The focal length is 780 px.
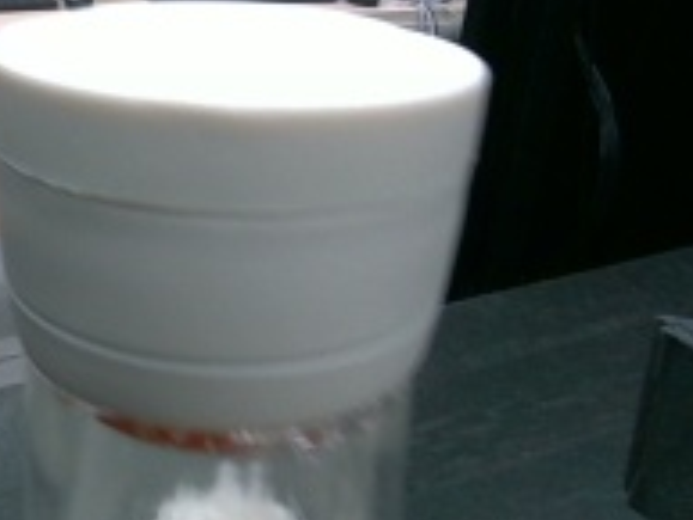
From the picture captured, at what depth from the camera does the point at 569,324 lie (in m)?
0.329

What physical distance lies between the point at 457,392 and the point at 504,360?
30 mm

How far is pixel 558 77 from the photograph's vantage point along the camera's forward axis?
1500mm

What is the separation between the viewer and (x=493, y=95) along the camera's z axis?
1536 mm

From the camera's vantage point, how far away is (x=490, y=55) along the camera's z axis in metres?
1.507

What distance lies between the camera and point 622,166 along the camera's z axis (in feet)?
4.882

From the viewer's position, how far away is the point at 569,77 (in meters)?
1.509

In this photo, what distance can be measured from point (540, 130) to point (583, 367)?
4.215ft

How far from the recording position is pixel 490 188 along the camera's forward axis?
1.579m

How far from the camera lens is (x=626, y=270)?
379mm

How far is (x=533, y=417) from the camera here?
26.7 centimetres

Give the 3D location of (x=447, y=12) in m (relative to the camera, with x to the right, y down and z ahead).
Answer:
(0.208, -0.541, 1.799)

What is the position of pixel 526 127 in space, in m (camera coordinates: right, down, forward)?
(0.312, -0.239, 1.506)

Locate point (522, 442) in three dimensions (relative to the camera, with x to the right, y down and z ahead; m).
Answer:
(0.053, 0.057, 0.254)
